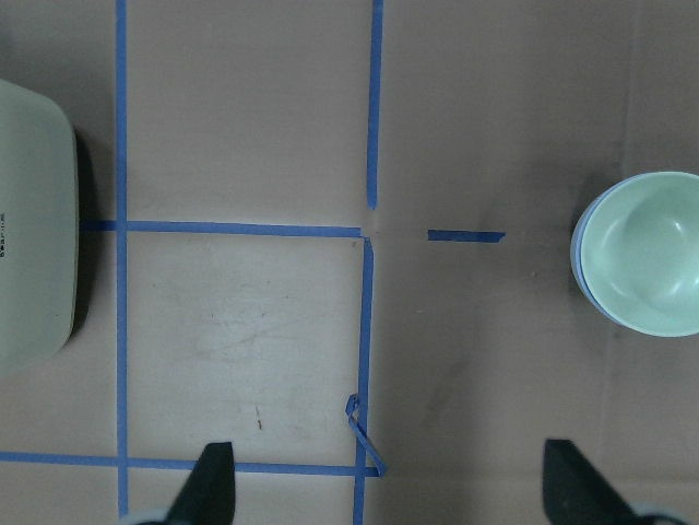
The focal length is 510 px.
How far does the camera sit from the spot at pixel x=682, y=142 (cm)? 47.5 cm.
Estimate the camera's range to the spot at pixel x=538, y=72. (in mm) That's 470 mm.
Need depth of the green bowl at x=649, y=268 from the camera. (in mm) It's roughly 475 mm from the lens.
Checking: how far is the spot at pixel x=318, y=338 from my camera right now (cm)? About 49.5 cm.
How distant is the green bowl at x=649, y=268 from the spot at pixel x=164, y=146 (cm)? Best guess: 47.3 cm.
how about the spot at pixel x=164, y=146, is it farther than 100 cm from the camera No.
